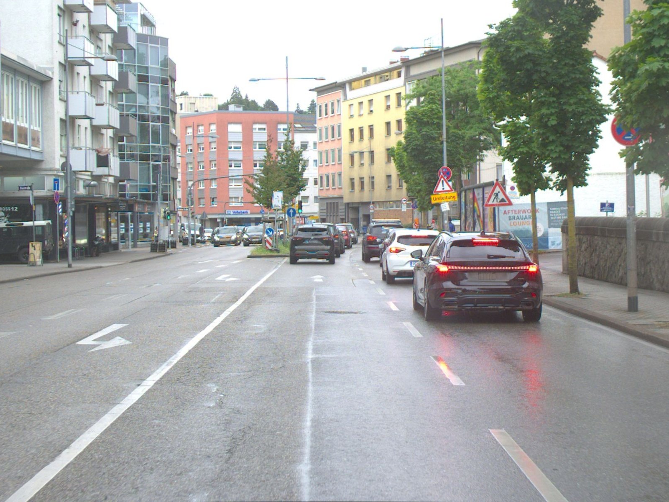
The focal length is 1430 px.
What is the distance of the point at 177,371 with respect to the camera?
600 inches

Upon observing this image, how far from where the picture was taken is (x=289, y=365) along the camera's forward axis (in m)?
16.1

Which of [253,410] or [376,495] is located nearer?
[376,495]

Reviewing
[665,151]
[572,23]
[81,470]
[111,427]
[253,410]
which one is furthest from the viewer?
[572,23]

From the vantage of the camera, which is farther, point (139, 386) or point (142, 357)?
point (142, 357)

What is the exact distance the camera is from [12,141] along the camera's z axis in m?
61.2

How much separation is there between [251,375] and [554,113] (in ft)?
48.0

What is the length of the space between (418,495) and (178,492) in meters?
1.42

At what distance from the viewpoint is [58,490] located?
8445 mm

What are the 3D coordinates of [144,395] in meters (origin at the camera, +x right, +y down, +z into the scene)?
(-1.73, 1.32, 13.10)

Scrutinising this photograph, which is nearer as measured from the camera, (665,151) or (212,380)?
(212,380)

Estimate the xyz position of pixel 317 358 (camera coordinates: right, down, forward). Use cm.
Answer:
(-21, 127, 1706)

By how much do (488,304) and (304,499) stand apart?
45.9ft

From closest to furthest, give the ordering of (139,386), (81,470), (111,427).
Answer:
1. (81,470)
2. (111,427)
3. (139,386)

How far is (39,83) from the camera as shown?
217 ft

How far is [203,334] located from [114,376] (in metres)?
5.80

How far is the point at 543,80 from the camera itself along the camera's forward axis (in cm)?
2825

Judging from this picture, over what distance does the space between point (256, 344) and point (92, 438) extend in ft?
29.7

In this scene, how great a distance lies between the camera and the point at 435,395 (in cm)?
1337

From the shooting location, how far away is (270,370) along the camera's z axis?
51.0ft

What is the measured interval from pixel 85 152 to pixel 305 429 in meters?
63.1

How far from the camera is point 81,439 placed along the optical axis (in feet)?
33.9

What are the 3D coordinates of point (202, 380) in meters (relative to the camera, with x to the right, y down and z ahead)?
(-1.33, 1.30, 14.43)
